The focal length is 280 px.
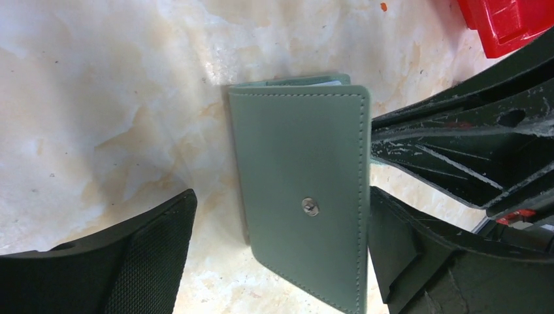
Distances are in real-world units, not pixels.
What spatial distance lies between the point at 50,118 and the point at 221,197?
0.09 metres

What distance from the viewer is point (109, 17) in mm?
113

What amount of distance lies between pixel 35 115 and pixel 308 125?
0.355 ft

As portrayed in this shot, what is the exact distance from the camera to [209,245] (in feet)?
0.55

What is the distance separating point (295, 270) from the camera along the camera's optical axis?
0.16 metres

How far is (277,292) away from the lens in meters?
0.21

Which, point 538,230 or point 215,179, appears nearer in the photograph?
point 215,179

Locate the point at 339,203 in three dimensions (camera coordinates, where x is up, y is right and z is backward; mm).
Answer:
(-20, 25, -124)

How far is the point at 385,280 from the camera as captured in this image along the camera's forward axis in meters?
0.11

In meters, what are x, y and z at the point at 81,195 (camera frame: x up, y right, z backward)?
(-0.017, -0.089, -0.124)

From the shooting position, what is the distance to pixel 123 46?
0.389 ft

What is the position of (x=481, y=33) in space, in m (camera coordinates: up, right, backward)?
(0.100, 0.161, -0.224)

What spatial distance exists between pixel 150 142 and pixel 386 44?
0.17 meters

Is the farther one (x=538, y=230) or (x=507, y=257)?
(x=538, y=230)

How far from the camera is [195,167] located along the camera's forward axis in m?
0.15

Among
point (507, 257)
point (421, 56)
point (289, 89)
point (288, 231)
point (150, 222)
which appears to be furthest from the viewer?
point (421, 56)

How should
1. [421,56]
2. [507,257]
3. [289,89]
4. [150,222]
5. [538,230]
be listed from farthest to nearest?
[538,230] > [421,56] > [289,89] > [150,222] > [507,257]

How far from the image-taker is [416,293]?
9.0 centimetres

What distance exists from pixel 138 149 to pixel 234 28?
7.6 cm

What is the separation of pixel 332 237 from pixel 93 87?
123 millimetres

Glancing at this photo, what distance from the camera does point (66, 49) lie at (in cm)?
10.9

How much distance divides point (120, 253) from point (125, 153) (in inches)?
2.56

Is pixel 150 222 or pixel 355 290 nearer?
pixel 150 222
